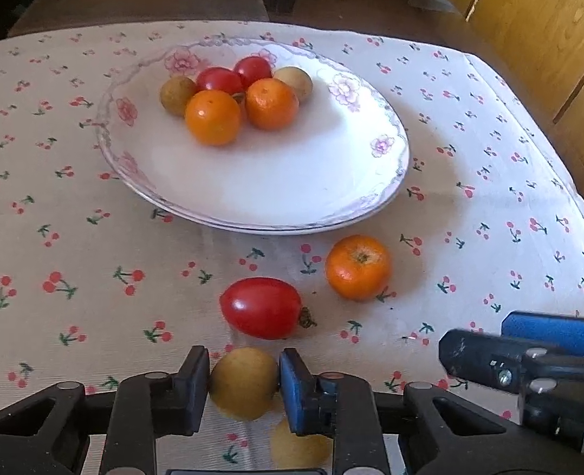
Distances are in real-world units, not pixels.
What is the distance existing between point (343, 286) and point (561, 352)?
11.3cm

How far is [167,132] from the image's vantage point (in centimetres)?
24.2

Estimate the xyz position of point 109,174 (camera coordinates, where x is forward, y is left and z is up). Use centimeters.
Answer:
(22.3, 10.8, 3.9)

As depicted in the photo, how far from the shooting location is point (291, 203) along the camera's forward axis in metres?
0.229

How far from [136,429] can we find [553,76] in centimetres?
94.4

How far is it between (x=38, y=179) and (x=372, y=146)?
212 millimetres

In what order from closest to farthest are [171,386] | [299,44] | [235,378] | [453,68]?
[171,386], [235,378], [299,44], [453,68]

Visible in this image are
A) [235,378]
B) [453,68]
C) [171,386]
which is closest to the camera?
[171,386]

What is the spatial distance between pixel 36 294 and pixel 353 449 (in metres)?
0.173

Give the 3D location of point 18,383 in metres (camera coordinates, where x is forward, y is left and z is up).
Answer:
(0.144, 0.123, -0.065)

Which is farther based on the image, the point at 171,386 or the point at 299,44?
the point at 299,44

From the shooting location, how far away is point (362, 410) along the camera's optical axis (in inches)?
3.40

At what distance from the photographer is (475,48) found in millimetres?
930

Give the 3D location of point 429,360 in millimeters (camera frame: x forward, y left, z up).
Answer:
(199, -74, -63)

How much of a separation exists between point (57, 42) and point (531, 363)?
417 millimetres

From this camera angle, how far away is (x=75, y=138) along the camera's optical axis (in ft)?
0.775

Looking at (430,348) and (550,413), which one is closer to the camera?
(550,413)

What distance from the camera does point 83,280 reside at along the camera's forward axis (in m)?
0.182

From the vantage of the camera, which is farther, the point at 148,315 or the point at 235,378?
the point at 148,315

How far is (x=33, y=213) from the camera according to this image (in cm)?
19.5

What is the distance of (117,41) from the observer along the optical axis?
12.49 inches

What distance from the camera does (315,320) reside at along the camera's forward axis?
199 mm

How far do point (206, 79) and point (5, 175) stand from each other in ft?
0.473
